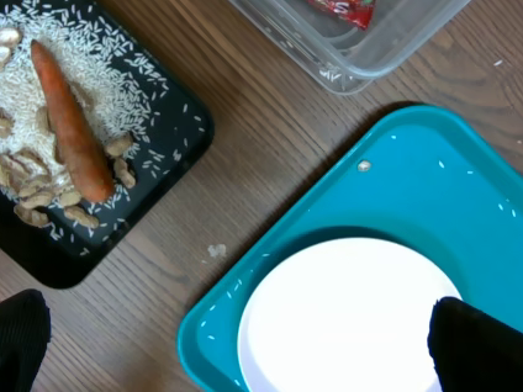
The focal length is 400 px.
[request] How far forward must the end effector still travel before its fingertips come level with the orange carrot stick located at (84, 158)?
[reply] 202 mm
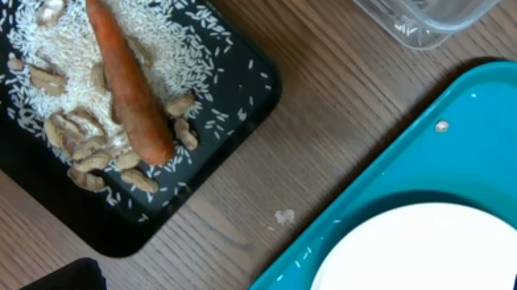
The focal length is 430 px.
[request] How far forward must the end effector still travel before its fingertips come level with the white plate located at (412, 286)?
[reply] 176 mm
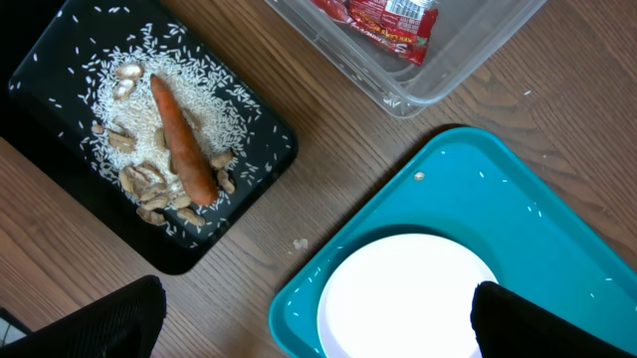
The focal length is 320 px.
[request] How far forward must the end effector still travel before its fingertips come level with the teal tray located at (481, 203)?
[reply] 205 mm
